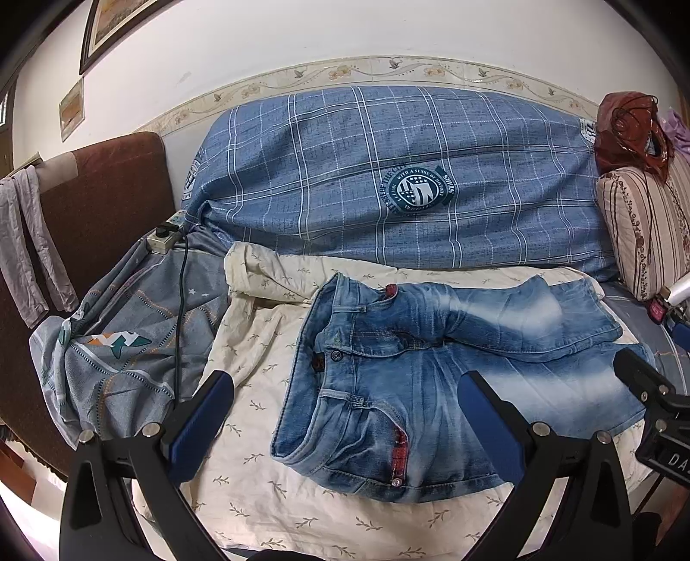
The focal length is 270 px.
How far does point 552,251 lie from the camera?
46.1 cm

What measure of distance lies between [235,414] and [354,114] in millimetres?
614

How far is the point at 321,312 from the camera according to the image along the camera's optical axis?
0.447 meters

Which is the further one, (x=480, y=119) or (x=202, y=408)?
(x=480, y=119)

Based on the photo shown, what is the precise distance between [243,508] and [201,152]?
75.6cm

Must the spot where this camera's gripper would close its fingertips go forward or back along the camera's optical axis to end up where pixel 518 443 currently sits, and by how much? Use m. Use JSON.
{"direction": "back", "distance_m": 0.072}

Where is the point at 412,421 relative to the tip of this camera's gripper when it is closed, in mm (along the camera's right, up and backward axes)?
(76, -102, -129)

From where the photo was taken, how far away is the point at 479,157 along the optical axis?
481 mm

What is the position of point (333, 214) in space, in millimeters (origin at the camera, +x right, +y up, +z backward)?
(-20, 159, -498)

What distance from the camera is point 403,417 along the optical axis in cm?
26.4

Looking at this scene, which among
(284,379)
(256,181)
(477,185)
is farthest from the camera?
(256,181)

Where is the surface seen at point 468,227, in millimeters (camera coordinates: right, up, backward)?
(266, 147, -506)

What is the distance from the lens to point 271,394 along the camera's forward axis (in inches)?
13.41

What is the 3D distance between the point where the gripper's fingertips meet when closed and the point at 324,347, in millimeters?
250

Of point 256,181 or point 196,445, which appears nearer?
point 196,445

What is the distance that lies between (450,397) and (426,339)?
0.089 meters

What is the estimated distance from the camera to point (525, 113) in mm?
422

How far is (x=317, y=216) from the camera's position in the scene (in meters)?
0.501

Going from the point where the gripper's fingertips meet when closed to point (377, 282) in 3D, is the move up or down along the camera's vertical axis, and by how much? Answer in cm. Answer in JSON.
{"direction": "up", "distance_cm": 6.3}

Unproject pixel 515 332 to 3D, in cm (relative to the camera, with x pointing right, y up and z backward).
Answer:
(25.0, -5.3, -32.4)

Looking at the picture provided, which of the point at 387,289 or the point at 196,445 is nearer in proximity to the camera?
the point at 196,445

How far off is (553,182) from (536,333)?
0.396 metres

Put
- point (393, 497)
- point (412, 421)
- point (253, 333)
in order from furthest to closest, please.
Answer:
1. point (253, 333)
2. point (412, 421)
3. point (393, 497)

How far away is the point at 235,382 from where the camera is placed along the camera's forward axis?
1.139 feet

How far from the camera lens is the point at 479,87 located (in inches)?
22.81

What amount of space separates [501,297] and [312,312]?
0.343 m

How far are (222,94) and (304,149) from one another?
521 mm
